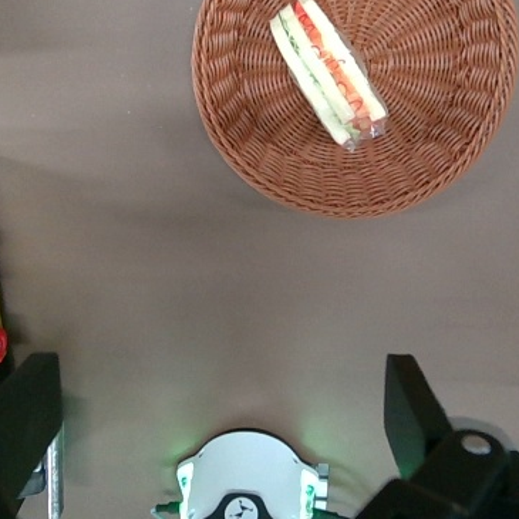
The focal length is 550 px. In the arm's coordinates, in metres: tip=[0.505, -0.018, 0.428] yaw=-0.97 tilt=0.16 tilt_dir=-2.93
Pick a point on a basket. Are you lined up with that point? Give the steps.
Basket: pixel (238, 108)
Spot straight below the gripper: (279, 108)
Offset right in the image ≈ -0.041 m
Offset up in the image ≈ 0.002 m
Image right, in the arm's axes = (cos(yaw), sin(yaw)) = (cos(-0.97), sin(-0.97)) = (0.565, -0.825)
Image up, in the arm's axes = (-sin(yaw), cos(yaw)) = (0.825, 0.565)
Move = offset right × image right + offset up × image up = -0.041 × (0.565, -0.825) + 0.002 × (0.825, 0.565) = (-0.022, 0.035) m
Goal = tip + move = (0.505, -0.018) + (-0.022, 0.035) = (0.483, 0.017) m
Distance to move = √((-0.022)² + 0.035²) = 0.041 m
Lined up (within 0.02 m)? 0.041 ≥ 0.02, so no
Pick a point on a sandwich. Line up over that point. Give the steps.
Sandwich: pixel (329, 71)
Spot straight below the gripper: (279, 108)
Offset right in the image ≈ 0.045 m
Offset up in the image ≈ 0.046 m
Image right, in the arm's axes = (cos(yaw), sin(yaw)) = (cos(-0.97), sin(-0.97)) = (0.565, -0.825)
Image up, in the arm's axes = (-sin(yaw), cos(yaw)) = (0.825, 0.565)
Move = offset right × image right + offset up × image up = 0.045 × (0.565, -0.825) + 0.046 × (0.825, 0.565) = (0.063, -0.011) m
Goal = tip + move = (0.505, -0.018) + (0.063, -0.011) = (0.568, -0.029) m
Distance to move = √(0.063² + (-0.011)²) = 0.064 m
Lined up to begin with (within 0.02 m)? 0.064 ≥ 0.02, so no
